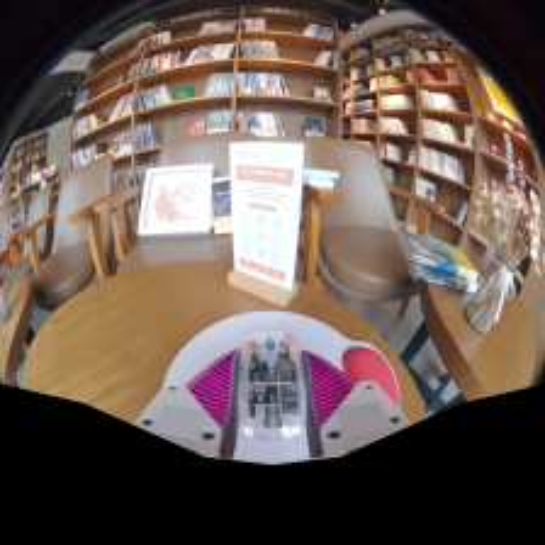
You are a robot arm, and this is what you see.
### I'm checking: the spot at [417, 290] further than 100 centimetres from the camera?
nope

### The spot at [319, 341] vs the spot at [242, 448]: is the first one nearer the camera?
nope

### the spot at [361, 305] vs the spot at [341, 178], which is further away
the spot at [361, 305]

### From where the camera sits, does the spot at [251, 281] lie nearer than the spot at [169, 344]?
nope

